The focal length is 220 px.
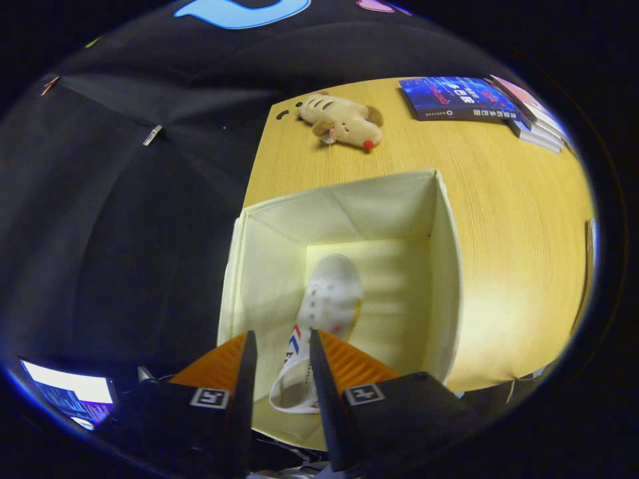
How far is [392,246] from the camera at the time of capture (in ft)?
0.98

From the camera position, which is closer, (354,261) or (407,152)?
(354,261)

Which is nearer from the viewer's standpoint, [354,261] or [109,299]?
[354,261]

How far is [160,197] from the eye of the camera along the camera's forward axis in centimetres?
59.3

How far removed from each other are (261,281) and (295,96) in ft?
2.44

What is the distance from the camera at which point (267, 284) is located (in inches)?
9.91

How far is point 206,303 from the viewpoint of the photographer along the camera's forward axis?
2.333 ft

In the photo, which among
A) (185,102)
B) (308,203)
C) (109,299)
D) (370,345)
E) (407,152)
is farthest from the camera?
(185,102)

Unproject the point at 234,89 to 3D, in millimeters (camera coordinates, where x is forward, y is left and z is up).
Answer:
(554, 265, 621)

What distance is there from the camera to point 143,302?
1.656 feet

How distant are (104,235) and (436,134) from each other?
90.1 centimetres

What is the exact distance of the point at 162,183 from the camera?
0.60 metres

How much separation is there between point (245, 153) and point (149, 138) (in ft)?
1.44

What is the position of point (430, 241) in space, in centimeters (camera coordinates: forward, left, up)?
(27.6, -15.4, -0.2)

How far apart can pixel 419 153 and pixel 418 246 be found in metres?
0.20

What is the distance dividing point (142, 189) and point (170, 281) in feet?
1.25

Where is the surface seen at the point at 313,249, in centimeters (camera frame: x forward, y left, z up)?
(34.2, 1.0, -1.8)

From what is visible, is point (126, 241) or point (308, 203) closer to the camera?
point (308, 203)

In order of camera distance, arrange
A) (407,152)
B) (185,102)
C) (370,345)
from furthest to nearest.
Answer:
1. (185,102)
2. (407,152)
3. (370,345)

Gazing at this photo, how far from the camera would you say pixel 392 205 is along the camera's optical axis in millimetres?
218

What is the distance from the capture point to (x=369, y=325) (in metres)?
0.28

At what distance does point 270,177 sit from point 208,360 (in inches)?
17.83

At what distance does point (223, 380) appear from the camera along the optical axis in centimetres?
7.2
